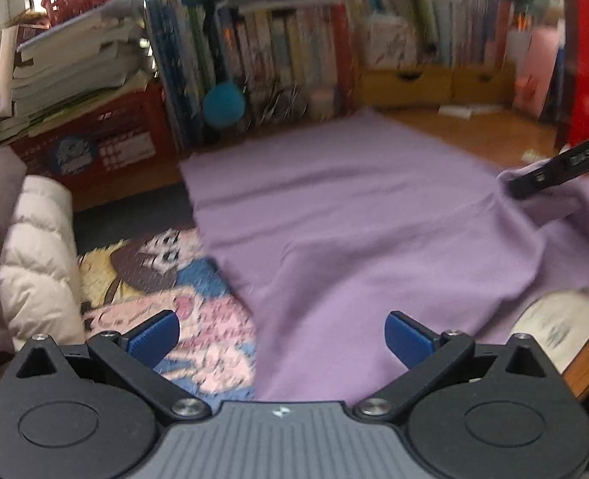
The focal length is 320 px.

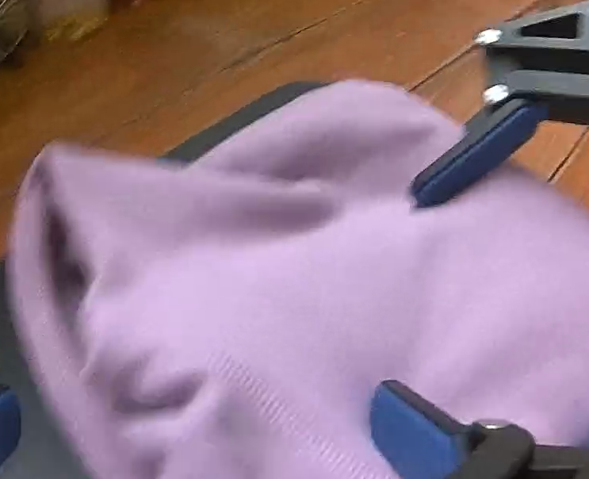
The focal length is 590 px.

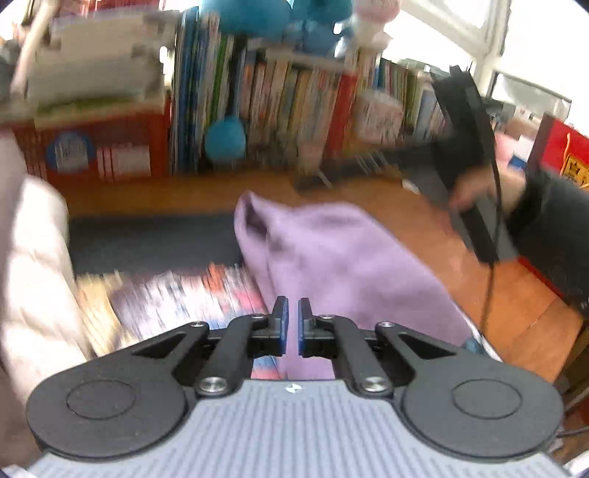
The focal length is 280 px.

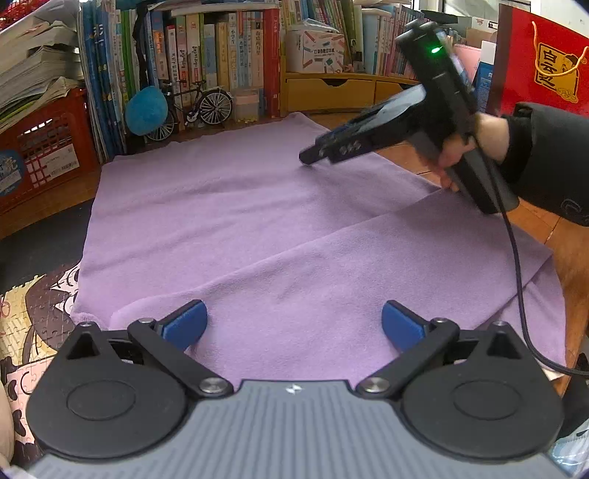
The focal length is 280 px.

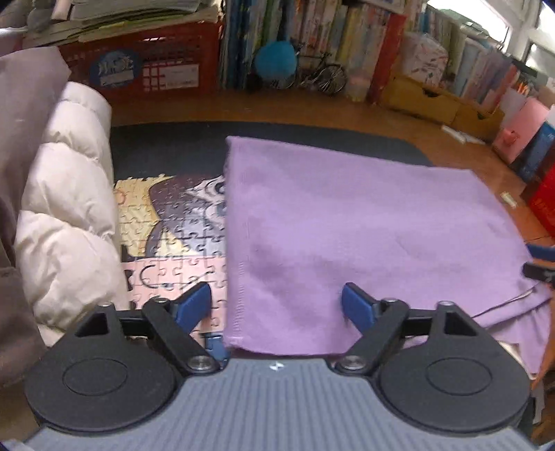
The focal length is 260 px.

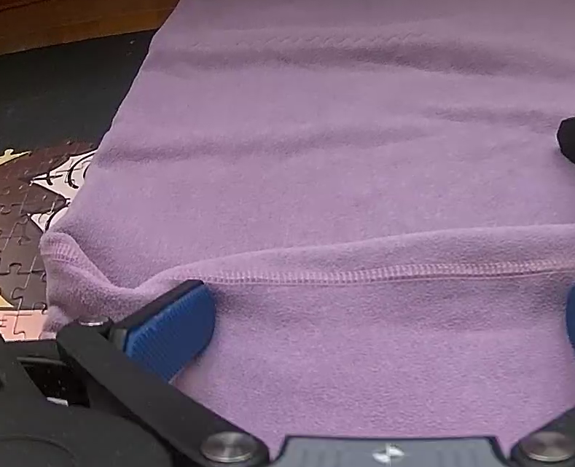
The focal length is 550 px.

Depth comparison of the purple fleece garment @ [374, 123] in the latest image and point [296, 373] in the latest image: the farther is the purple fleece garment @ [374, 123] in the latest image.
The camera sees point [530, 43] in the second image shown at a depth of 18.2 cm.
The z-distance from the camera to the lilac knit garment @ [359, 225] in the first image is 28.3 cm.
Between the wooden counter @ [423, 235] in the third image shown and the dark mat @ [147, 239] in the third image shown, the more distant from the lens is the wooden counter.
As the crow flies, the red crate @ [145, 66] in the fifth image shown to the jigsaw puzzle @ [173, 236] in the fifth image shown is 34.0 cm.
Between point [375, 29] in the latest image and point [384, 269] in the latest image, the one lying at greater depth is point [375, 29] in the latest image.
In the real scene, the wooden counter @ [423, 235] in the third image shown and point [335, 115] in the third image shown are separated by 32.2 cm, point to point.
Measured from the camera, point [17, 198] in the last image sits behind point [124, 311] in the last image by 7.3 cm.
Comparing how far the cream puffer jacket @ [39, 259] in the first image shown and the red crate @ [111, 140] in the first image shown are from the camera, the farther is the red crate.
